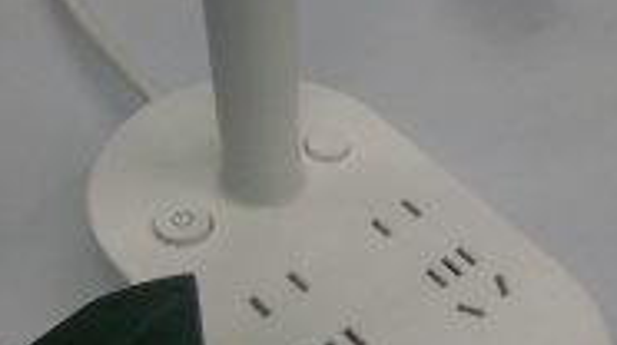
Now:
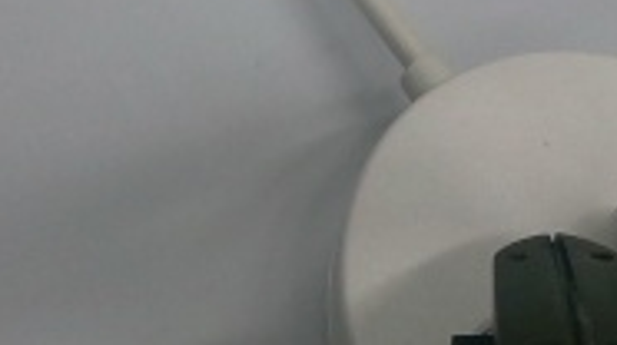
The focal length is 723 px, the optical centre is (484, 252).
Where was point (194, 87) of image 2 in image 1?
[26, 144]
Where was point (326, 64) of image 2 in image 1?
[111, 121]
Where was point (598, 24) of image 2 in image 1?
[300, 74]
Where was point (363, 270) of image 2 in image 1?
[96, 193]
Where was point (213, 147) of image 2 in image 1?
[38, 173]
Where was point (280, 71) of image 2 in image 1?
[81, 128]
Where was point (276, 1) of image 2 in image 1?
[79, 92]
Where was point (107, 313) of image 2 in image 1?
out of view
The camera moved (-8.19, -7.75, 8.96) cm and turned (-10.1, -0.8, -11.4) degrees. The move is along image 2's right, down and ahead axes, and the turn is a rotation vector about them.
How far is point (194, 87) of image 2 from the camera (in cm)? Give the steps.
Match in image 1: (26, 144)
Lens distortion: small
Without the rotation = (26, 144) rotated by (10.1, 0.8, 11.4) degrees = (60, -83)
Shift in y = -83 − 87 = -170 px
Pixels from centre = -83 − 252 = -335 px
Depth = (focal length × move down − pixels from centre × move ahead) ÷ shift = (723 × (-7.75) − (-335) × 8.96) ÷ (-170) = (-5603.25 − (-3001.6)) ÷ (-170) = -2601.65 ÷ (-170) = 15.3 cm
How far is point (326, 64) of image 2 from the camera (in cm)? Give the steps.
Match in image 1: (111, 121)
Lens distortion: small
Without the rotation = (111, 121) rotated by (10.1, 0.8, 11.4) degrees = (150, -90)
Shift in x = 150 − 326 = -176 px
Pixels from centre = 150 − 484 = -334 px
Depth = (focal length × move right − pixels from centre × move ahead) ÷ shift = (723 × (-8.19) − (-334) × 8.96) ÷ (-176) = (-5921.37 − (-2992.64)) ÷ (-176) = -2928.73 ÷ (-176) = 16.6 cm
